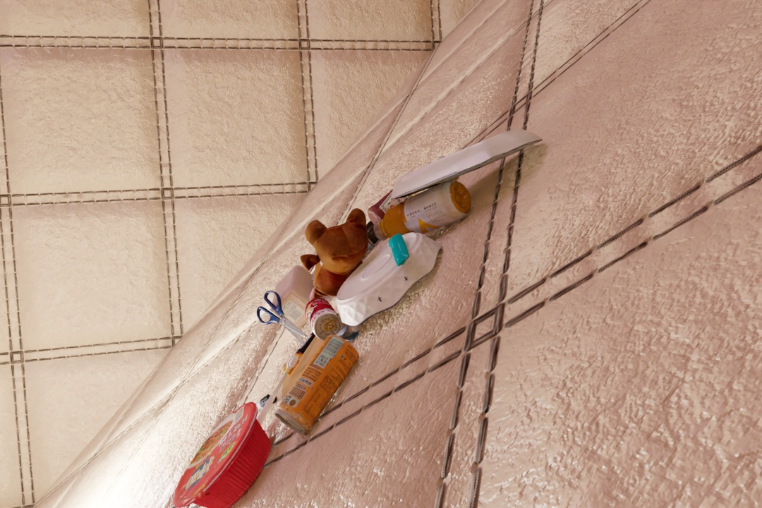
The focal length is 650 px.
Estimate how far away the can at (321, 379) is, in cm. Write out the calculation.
Edges: (341, 338), (283, 423)
True size ≈ 15.3 cm
Size in the image = sqrt((341 - 283)^2 + (423 - 338)^2) = 103 px
Depth = focal length * true size / size in the image = 650 * 15.3 / 103 = 96.6 cm
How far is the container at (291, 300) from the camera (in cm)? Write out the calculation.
Edges: (301, 265), (291, 322)
True size ≈ 12.7 cm
Size in the image = sqrt((301 - 291)^2 + (322 - 265)^2) = 58 px
Depth = focal length * true size / size in the image = 650 * 12.7 / 58 = 142.3 cm
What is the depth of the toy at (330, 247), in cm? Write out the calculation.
Edges: (318, 220), (318, 297)
True size ≈ 14.4 cm
Size in the image = 297 - 220 = 77 px
Depth = focal length * true size / size in the image = 650 * 14.4 / 77 = 121.6 cm
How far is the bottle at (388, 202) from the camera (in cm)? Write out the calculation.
Edges: (371, 222), (441, 155)
True size ≈ 19.9 cm
Size in the image = sqrt((441 - 371)^2 + (222 - 155)^2) = 97 px
Depth = focal length * true size / size in the image = 650 * 19.9 / 97 = 133.4 cm
